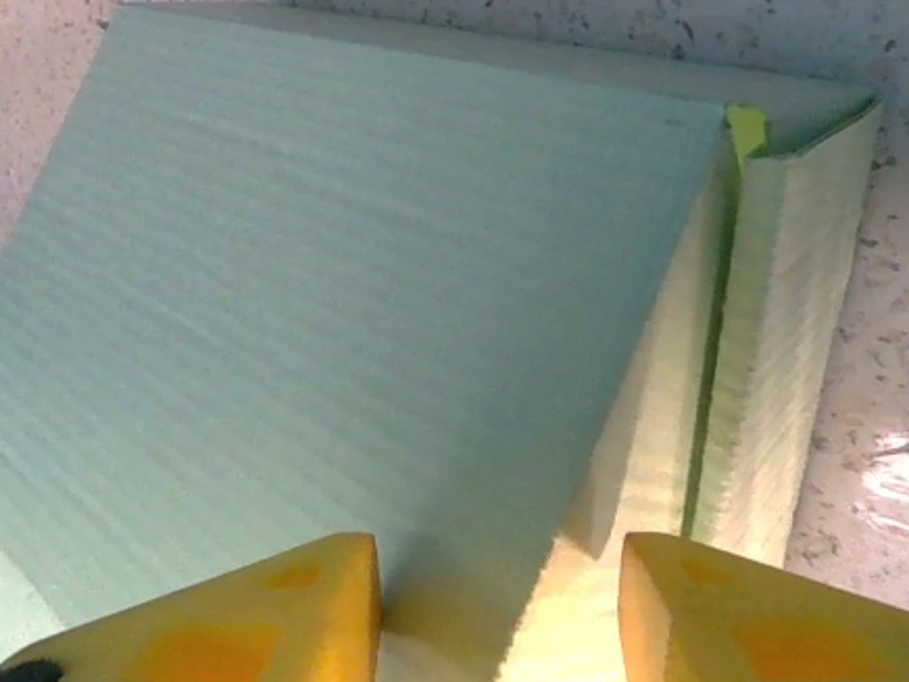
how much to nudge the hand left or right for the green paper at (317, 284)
left by 2.5 centimeters
